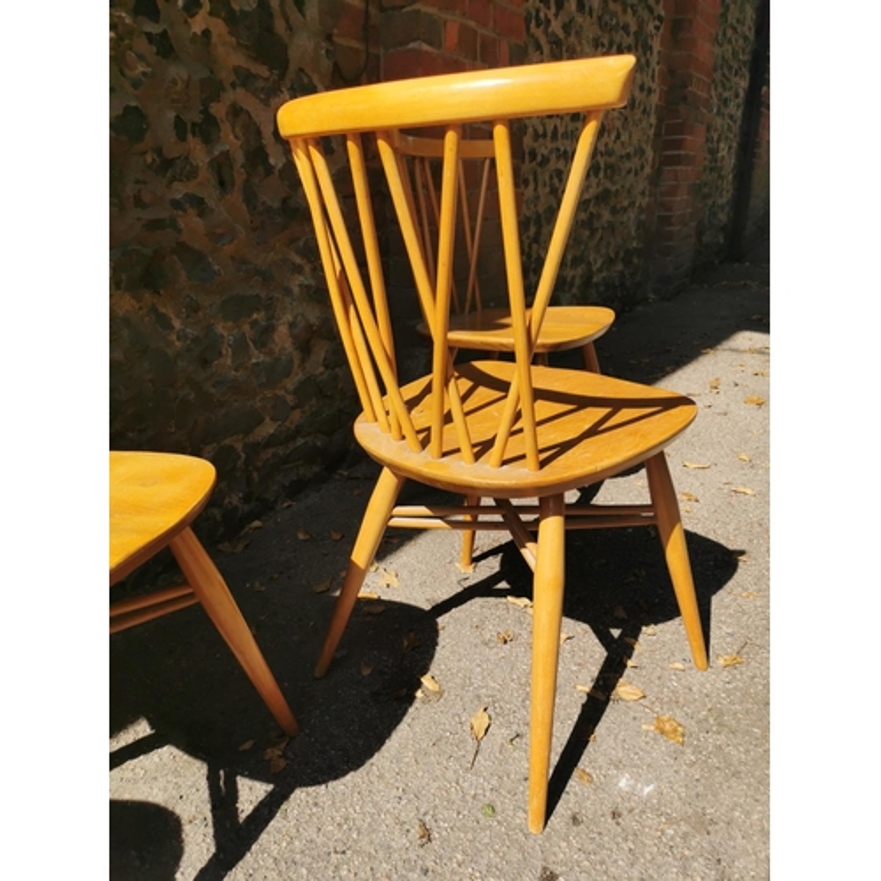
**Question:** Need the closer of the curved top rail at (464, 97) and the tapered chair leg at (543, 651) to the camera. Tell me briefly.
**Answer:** It's the curved top rail.

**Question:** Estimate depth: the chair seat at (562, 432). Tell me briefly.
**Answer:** Close to 1116 mm.

